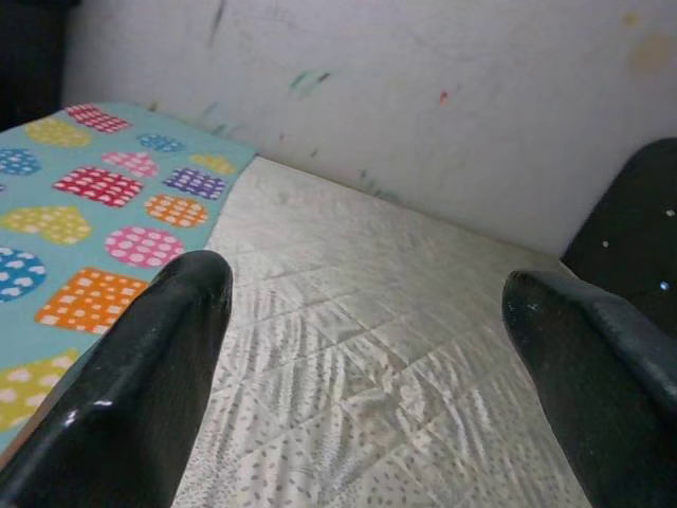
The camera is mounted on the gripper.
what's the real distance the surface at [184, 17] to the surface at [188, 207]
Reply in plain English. Around 26.0 inches, point to point.
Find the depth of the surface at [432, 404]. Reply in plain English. 26.0 inches from the camera.
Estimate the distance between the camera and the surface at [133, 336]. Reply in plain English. Close to 2.6 inches.
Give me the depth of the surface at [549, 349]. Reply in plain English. Roughly 3.3 inches from the viewpoint.
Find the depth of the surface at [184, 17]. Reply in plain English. About 47.0 inches from the camera.
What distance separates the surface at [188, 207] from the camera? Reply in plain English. Roughly 35.3 inches from the viewpoint.
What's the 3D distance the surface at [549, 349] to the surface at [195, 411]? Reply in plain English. I'd say 2.7 inches.
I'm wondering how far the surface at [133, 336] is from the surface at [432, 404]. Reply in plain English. Close to 25.8 inches.
